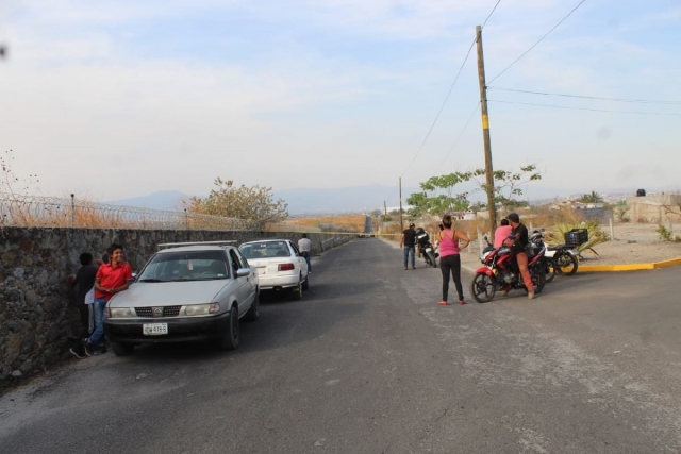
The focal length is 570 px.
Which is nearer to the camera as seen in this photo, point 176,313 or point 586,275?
point 176,313

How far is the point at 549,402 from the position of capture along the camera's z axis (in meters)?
5.19

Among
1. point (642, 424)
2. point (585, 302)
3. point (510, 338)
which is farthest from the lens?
point (585, 302)

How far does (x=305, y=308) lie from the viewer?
483 inches

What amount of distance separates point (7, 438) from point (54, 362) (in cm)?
330

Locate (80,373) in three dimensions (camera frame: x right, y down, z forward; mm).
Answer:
(-3441, 1942, 7492)

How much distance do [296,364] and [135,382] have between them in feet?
6.38

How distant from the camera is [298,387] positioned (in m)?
6.08

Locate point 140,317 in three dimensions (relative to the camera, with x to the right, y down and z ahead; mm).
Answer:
(-2712, 1229, 7699)

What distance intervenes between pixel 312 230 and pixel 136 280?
42314mm

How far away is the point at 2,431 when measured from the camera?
211 inches

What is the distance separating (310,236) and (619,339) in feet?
122

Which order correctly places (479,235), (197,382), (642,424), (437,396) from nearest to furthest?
1. (642,424)
2. (437,396)
3. (197,382)
4. (479,235)

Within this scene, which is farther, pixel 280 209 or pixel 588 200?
pixel 588 200

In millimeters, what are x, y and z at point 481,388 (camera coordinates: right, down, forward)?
(1420, 1629, 5707)

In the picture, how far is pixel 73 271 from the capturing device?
9.52m

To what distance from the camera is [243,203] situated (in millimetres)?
36000

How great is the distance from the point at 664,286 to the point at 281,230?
29148 millimetres

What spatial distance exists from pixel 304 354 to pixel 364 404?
7.83ft

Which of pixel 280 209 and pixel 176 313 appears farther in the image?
pixel 280 209

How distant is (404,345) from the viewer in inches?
312

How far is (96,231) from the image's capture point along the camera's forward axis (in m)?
10.6

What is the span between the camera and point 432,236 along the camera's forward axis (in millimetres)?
44406
